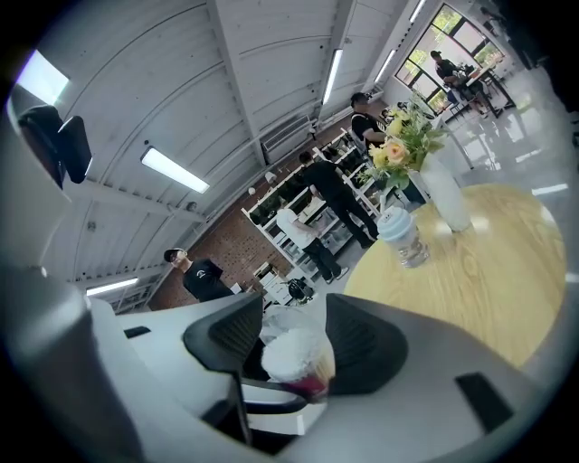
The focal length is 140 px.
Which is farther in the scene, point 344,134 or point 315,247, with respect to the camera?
point 344,134

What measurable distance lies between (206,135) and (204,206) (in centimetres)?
186.3

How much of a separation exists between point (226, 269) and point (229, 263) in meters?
0.18

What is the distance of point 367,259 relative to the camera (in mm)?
499

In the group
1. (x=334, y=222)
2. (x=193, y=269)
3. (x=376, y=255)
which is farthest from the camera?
(x=334, y=222)

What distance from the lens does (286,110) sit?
2.33 meters

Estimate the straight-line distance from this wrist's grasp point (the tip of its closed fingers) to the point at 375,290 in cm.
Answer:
35.5

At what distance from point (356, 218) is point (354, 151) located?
1.59m

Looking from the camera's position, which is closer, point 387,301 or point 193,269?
point 387,301

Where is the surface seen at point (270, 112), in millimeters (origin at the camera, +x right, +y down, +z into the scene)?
(-455, -2184, 2101)

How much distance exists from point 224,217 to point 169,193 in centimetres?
146.3

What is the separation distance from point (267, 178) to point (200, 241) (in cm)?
237.7

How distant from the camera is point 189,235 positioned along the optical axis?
3.03 metres

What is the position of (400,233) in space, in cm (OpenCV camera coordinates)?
(24.3, 1.3, 26.8)

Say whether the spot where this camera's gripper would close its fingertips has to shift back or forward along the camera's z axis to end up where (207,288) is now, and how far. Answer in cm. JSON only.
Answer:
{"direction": "forward", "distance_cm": 102.5}

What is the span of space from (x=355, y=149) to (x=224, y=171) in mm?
2958

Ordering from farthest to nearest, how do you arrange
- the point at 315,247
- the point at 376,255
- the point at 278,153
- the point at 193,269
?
the point at 278,153
the point at 315,247
the point at 193,269
the point at 376,255

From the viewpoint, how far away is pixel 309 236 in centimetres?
198.0

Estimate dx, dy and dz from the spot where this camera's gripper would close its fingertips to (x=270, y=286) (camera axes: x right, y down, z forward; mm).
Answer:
(-456, 1105, 2477)

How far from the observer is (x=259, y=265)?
10.215 feet

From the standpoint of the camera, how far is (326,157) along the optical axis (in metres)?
2.71

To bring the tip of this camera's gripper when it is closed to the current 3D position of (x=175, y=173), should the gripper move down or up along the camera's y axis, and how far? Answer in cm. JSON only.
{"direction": "up", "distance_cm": 73.5}

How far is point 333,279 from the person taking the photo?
2.08 metres

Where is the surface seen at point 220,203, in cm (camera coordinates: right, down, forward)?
(-185.9, -61.5, 316.5)

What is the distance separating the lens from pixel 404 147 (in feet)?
0.65

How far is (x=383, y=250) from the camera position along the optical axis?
0.46m

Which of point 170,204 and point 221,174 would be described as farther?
point 221,174
